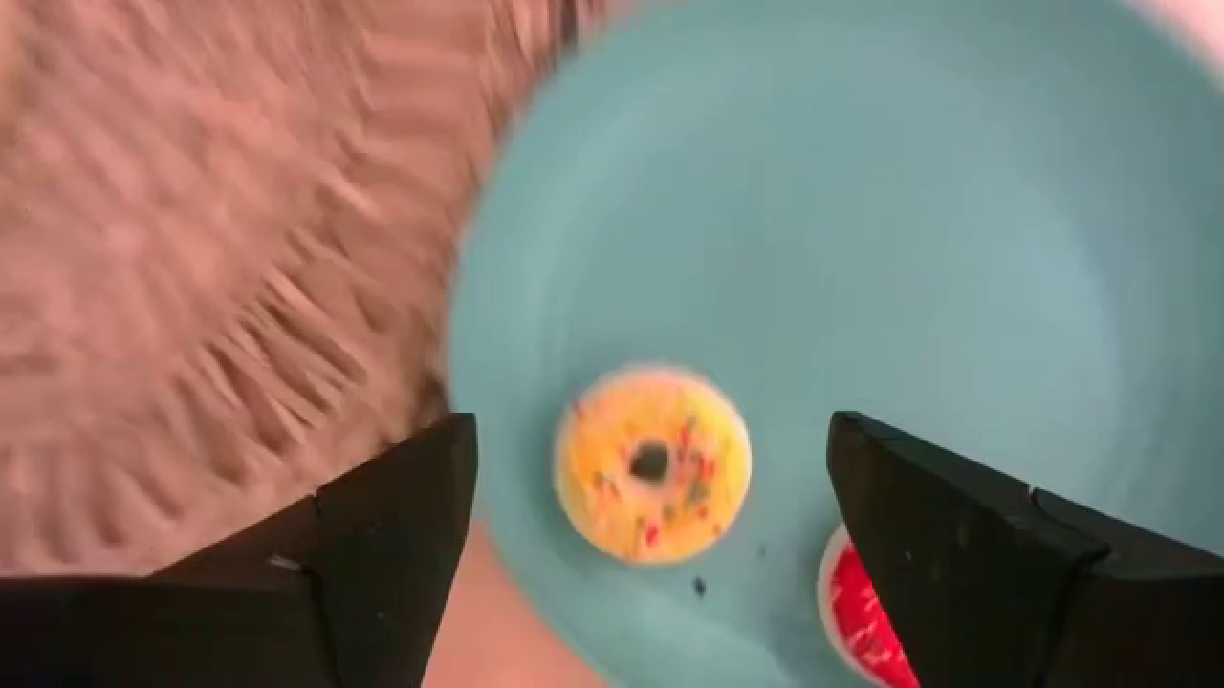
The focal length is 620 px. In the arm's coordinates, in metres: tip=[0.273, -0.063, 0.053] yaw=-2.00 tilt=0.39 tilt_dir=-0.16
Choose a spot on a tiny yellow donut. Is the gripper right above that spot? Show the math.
Tiny yellow donut: at (653, 474)
Spot straight below the gripper: (670, 419)
Error right in the image: about -0.005 m
Error up in the image: about -0.014 m
Image right, in the arm's axes = (cos(yaw), sin(yaw)) = (cos(-2.00), sin(-2.00)) = (-0.416, -0.909)
Image up, in the arm's axes = (-sin(yaw), cos(yaw)) = (0.909, -0.416)
Move = error right * image right + error up * image up = -0.005 * (-0.416, -0.909) + (-0.014) * (0.909, -0.416) = (-0.011, 0.010) m
Target = tip + move = (0.273, -0.063) + (-0.011, 0.010) = (0.262, -0.053) m
Distance to move = sqrt((-0.011)^2 + 0.010^2) = 0.015 m
Lined up (within 0.02 m)? 0.015 < 0.02, so yes
